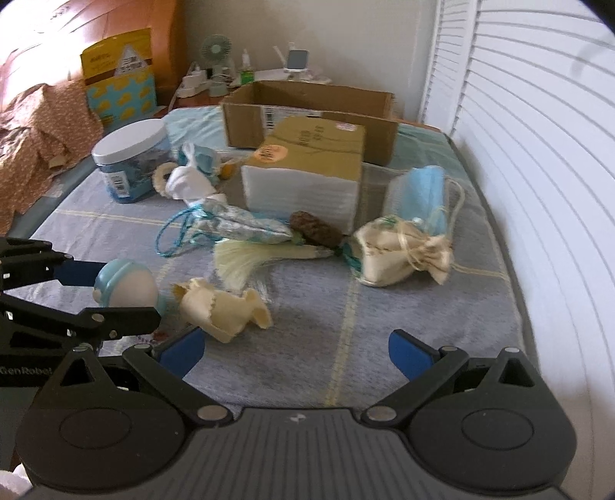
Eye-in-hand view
Report the depth value at point 181,33.
[a] 684.6 cm
[b] 318.3 cm
[c] 148.0 cm
[d] 68.8 cm
Answer:
[d] 68.8 cm
How far away from the viewer does point 301,205 sit?
[a] 49.9 cm
[b] 23.4 cm
Answer:
[b] 23.4 cm
Point 386,28: more than 40 cm from the lens or not?
[a] No
[b] Yes
Answer:
[b] Yes
